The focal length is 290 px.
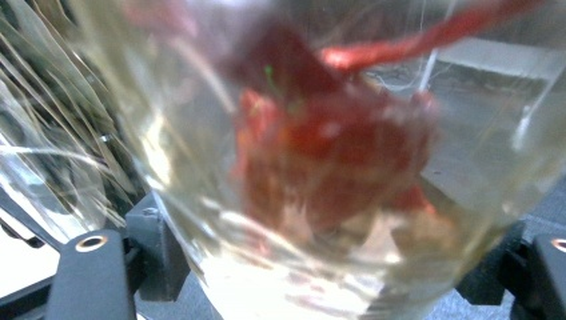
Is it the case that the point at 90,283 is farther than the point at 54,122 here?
No

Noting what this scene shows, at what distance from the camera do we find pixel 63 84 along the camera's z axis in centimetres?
9.5

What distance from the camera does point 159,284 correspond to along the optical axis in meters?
0.072

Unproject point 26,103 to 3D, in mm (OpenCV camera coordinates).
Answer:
(-81, -18, 91)

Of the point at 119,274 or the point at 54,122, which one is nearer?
the point at 119,274

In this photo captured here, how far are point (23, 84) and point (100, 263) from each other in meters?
0.070

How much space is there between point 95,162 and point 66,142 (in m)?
0.013

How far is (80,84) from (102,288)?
7.7cm

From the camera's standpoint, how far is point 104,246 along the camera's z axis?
6.2 cm

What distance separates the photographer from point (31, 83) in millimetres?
90

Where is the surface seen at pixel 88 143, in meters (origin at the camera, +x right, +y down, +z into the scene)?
(-0.072, -0.006, 0.107)

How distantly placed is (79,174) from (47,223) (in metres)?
0.038

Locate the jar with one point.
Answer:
[301, 166]

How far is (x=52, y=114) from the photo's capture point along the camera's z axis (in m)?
0.096

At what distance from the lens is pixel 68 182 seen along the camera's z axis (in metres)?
0.112

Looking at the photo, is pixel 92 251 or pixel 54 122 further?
pixel 54 122

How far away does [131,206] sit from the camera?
122mm

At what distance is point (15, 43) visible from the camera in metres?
0.086
